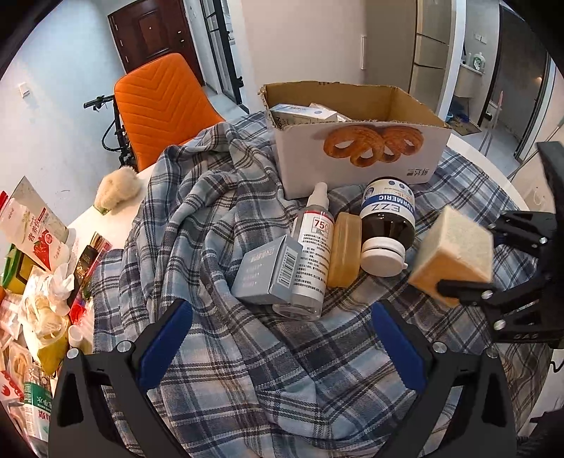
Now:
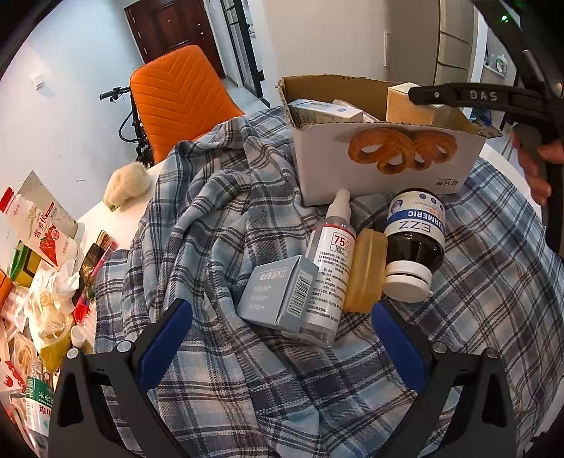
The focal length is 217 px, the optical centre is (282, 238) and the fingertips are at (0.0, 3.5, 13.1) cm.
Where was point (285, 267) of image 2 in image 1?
[272, 246]
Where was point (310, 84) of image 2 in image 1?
[289, 90]
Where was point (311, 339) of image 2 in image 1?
[300, 311]
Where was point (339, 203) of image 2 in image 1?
[318, 194]
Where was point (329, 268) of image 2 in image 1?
[311, 247]
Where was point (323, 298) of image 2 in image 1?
[308, 273]
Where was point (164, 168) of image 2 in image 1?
[155, 171]
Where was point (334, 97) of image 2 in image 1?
[311, 101]
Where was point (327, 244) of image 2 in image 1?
[308, 227]
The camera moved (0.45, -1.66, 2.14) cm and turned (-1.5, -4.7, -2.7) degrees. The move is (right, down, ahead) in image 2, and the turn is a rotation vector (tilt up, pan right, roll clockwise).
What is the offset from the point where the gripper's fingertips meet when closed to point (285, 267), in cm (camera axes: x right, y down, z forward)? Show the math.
Same point in image 1: (272, 246)
Lens distortion: small
Without the rotation = (272, 246) rotated by (1.5, 4.7, 2.7) degrees = (290, 240)
Shift in y = 240 - 267 = -27 px
Pixels from centre = 240 - 238 = 2 px
Depth = (focal length * move down - pixels from centre * move ahead) / shift = (217 * (-1.66) - 2 * 2.14) / (-27) = (-360.22 - 4.28) / (-27) = -364.5 / (-27) = 13.5 cm
Right of the camera = (x - centre x) * depth / focal length = (285 - 282) * 13.5 / 217 = 0.2 cm
Down from the camera = (y - centre y) * depth / focal length = (267 - 238) * 13.5 / 217 = 1.8 cm
From the fingertips = (right, down, depth) - fingertips = (0.2, 1.8, 13.5) - (0.0, 3.5, 13.1) = (0.2, -1.7, 0.4) cm
Between the fingers? maybe
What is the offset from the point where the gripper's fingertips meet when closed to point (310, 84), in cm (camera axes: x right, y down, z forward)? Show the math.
Same point in image 1: (289, 90)
Lens distortion: too large to triangulate
Depth by eye ≈ 21.5 cm
Right of the camera ≈ 3.4 cm
Down from the camera ≈ -18.7 cm
From the fingertips = (right, down, depth) - fingertips = (3.4, -18.7, 21.5) - (0.0, 3.5, 13.1) = (3.4, -22.2, 8.4) cm
Between the fingers? no
